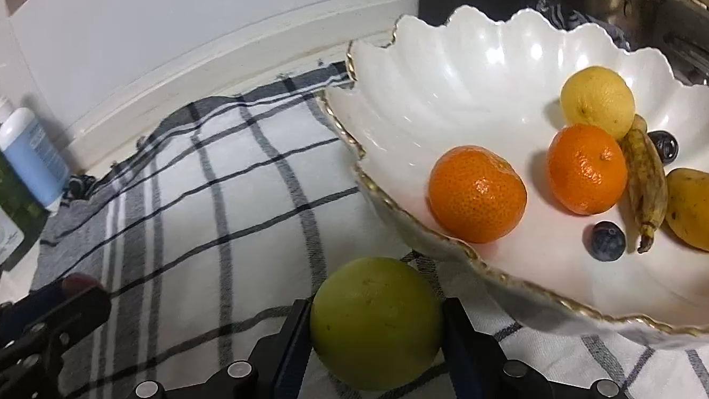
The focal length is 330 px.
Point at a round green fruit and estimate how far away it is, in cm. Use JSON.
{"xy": [375, 323], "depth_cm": 9.2}
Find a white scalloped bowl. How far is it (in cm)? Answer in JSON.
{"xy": [470, 81], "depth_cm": 23.3}
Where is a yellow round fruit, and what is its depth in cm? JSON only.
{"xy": [597, 95], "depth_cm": 16.0}
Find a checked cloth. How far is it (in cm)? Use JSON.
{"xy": [230, 213], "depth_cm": 20.3}
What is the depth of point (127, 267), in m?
0.184
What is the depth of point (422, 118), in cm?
21.0
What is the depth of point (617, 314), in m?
0.114
